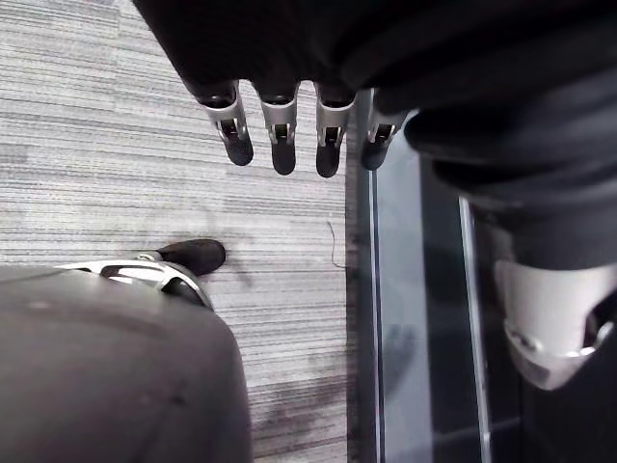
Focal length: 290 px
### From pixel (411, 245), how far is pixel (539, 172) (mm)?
Around 498 mm.

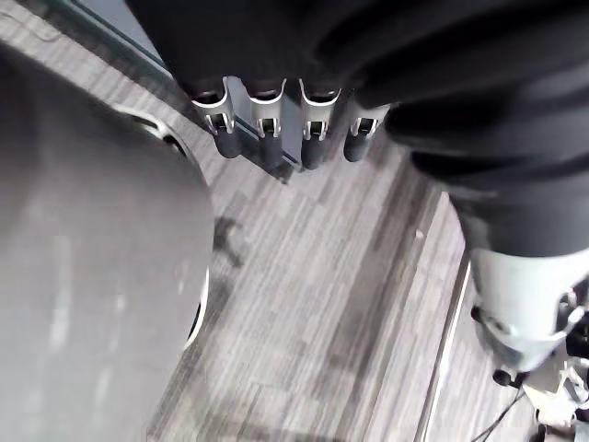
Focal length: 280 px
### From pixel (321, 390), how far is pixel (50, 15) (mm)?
Around 960 mm.

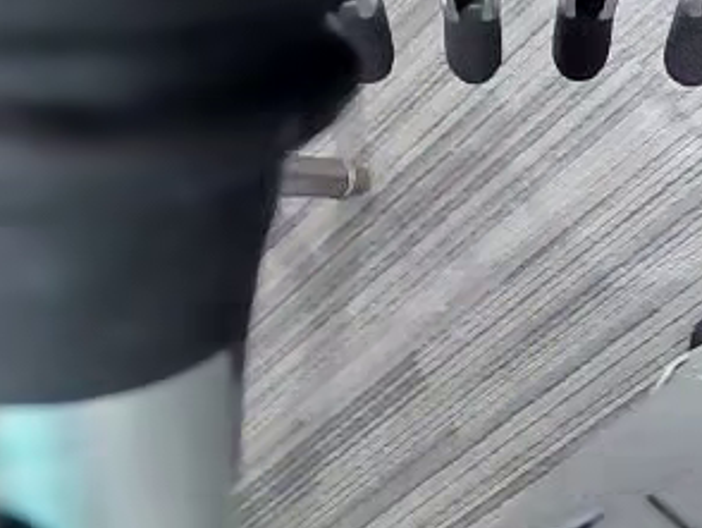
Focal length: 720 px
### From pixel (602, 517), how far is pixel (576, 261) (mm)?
Around 470 mm.

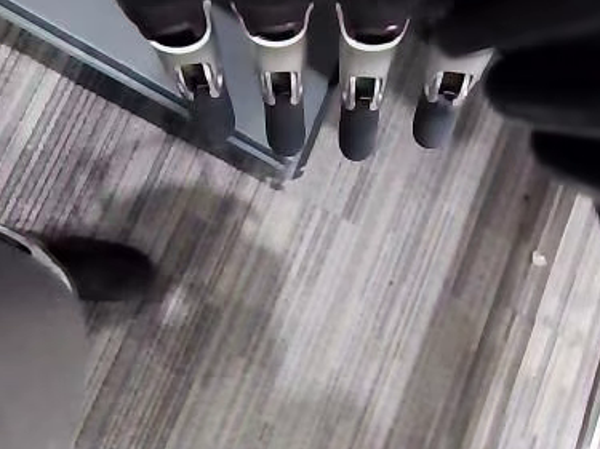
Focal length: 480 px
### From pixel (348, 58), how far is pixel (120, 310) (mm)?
Around 524 mm.

